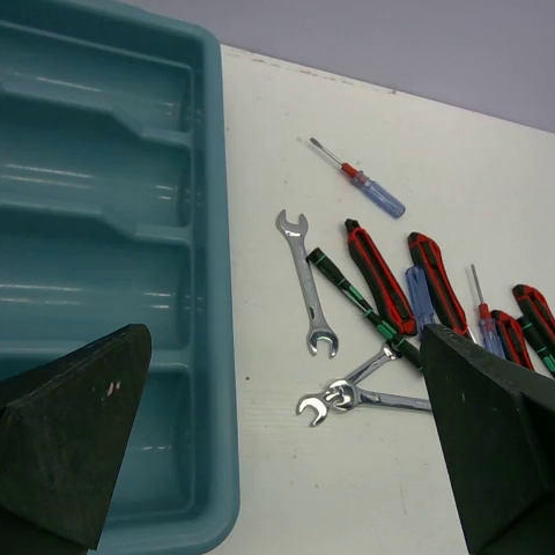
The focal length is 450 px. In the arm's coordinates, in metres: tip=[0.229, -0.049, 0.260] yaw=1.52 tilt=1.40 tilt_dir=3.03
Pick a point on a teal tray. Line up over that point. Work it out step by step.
Teal tray: at (79, 224)
Spot straight below the gripper: (184, 445)
Error right in the picture ≈ -0.108 m
Error up in the picture ≈ 0.164 m
Picture right, in the arm's axes = (cos(yaw), sin(yaw)) = (cos(1.52), sin(1.52)) = (0.051, 0.999)
Picture up, in the arm's axes = (-sin(yaw), cos(yaw)) = (-0.999, 0.051)
Move = error right * picture right + error up * picture up = -0.108 * (0.051, 0.999) + 0.164 * (-0.999, 0.051) = (-0.169, -0.100) m
New position = tip + move = (0.229, -0.049) + (-0.169, -0.100) = (0.060, -0.149) m
Distance to move = sqrt((-0.169)^2 + (-0.100)^2) = 0.196 m
Lined up before moving (within 0.02 m)? 0.196 >= 0.02, so no
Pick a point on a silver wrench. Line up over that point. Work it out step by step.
Silver wrench: at (294, 231)
Spot straight below the gripper: (184, 445)
Error right in the picture ≈ 0.102 m
Error up in the picture ≈ 0.248 m
Picture right, in the arm's axes = (cos(yaw), sin(yaw)) = (cos(1.52), sin(1.52)) = (0.051, 0.999)
Picture up, in the arm's axes = (-sin(yaw), cos(yaw)) = (-0.999, 0.051)
Move = error right * picture right + error up * picture up = 0.102 * (0.051, 0.999) + 0.248 * (-0.999, 0.051) = (-0.243, 0.115) m
New position = tip + move = (0.229, -0.049) + (-0.243, 0.115) = (-0.014, 0.066) m
Distance to move = sqrt((-0.243)^2 + 0.115^2) = 0.269 m
Lined up before moving (within 0.02 m)? 0.269 >= 0.02, so no
